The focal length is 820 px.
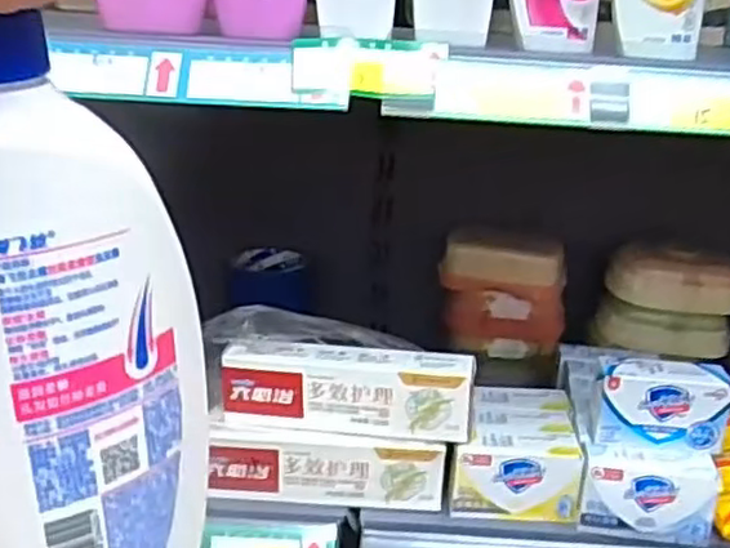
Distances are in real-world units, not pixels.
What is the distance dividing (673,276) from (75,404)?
2.281 feet

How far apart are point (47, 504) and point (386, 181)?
2.303 feet

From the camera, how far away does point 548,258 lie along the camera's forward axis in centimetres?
83.4

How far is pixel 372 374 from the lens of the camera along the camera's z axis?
625mm

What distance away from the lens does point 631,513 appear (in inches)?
24.36

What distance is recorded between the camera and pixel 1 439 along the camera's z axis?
0.235 meters

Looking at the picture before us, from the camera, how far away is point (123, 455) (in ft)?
0.837

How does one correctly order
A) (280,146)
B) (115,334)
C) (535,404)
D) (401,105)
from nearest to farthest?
(115,334) → (401,105) → (535,404) → (280,146)

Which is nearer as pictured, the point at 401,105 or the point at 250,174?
the point at 401,105

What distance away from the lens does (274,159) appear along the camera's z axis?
0.885 metres

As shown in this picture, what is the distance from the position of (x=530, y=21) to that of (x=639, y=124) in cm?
10.2

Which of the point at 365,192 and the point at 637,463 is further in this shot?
the point at 365,192

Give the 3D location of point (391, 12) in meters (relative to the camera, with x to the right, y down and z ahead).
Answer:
(0.017, -0.170, 0.537)

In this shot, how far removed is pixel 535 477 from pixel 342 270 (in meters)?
0.390

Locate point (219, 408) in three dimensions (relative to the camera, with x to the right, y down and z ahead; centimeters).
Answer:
(-11.5, 10.7, 65.9)

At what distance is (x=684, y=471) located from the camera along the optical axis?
613 millimetres

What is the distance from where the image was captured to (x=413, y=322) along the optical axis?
962 millimetres

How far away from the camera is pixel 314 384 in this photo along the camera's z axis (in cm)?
63.4

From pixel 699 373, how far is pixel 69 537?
509 millimetres

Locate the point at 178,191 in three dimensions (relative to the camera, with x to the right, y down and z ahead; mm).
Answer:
(-191, -85, 856)

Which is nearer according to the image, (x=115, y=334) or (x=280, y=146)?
(x=115, y=334)

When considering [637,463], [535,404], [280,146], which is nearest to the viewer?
[637,463]

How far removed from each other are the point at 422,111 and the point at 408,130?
0.392 metres
